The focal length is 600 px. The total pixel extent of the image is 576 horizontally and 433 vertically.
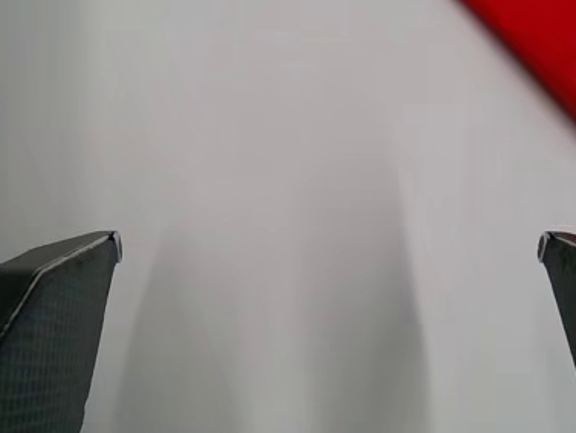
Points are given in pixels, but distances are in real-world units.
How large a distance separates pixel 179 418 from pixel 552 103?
0.13 m

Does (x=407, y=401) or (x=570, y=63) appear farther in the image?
(x=570, y=63)

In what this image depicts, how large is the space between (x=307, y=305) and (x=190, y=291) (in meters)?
0.03

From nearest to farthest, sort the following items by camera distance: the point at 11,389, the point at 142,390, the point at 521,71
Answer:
the point at 11,389
the point at 142,390
the point at 521,71

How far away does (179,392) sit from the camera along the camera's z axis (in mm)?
117

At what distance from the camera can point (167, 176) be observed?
130mm

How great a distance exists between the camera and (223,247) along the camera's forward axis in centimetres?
12.8

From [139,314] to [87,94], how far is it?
5.0cm

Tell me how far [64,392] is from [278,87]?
0.09 metres

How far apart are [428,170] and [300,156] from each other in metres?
0.03

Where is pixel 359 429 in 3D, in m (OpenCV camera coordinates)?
(0.015, 0.043, 0.123)

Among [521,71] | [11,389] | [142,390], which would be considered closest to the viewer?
[11,389]

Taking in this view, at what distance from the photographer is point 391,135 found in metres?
0.14

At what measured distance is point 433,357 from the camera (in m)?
0.13

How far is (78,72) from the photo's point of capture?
13.3cm

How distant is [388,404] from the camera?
0.12 m

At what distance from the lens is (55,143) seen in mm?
127

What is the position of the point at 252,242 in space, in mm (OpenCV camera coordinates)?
(-8, 5, 129)

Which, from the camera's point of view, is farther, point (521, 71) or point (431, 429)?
point (521, 71)

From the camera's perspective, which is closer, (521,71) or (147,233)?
(147,233)

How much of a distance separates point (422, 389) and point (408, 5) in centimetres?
10.1

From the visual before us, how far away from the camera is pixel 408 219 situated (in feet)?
0.46

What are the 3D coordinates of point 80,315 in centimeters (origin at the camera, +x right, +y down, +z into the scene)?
(-3.0, 1.4, 8.6)
